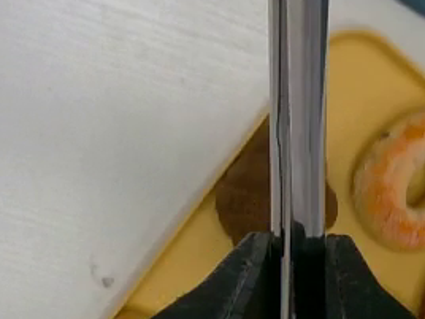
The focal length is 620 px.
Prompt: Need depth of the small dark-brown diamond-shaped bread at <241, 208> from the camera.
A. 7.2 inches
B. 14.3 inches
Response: B. 14.3 inches

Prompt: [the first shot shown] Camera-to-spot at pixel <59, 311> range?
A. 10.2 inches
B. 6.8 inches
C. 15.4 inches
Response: C. 15.4 inches

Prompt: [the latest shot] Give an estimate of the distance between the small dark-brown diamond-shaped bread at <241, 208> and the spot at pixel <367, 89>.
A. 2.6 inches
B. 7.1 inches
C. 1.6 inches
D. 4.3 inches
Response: D. 4.3 inches

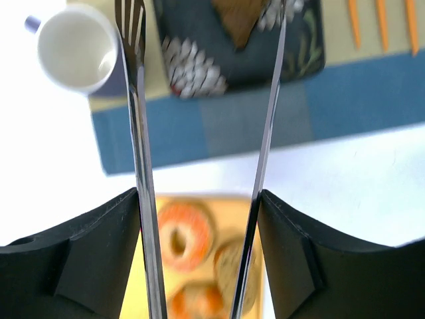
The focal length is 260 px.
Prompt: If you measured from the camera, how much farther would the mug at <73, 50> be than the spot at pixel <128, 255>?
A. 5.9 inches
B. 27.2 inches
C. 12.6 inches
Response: A. 5.9 inches

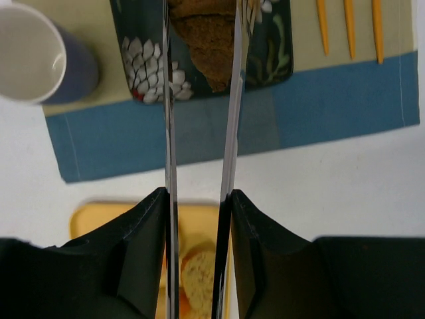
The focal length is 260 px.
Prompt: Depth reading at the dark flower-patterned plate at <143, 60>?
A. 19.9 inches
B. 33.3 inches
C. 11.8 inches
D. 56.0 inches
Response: C. 11.8 inches

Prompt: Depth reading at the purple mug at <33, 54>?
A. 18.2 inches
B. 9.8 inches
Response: B. 9.8 inches

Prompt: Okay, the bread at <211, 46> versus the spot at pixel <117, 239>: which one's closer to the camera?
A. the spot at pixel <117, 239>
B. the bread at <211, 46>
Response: A. the spot at pixel <117, 239>

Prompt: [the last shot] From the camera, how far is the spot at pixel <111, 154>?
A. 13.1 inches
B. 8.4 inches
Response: A. 13.1 inches

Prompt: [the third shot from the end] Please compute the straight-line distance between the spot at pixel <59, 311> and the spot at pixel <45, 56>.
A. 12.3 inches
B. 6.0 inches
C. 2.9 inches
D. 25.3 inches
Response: B. 6.0 inches

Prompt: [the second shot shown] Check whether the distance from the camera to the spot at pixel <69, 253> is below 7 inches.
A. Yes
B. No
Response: A. Yes

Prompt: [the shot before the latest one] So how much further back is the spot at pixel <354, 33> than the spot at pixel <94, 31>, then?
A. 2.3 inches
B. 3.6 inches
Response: A. 2.3 inches

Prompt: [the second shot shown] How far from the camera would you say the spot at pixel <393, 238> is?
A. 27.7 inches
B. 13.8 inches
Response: B. 13.8 inches

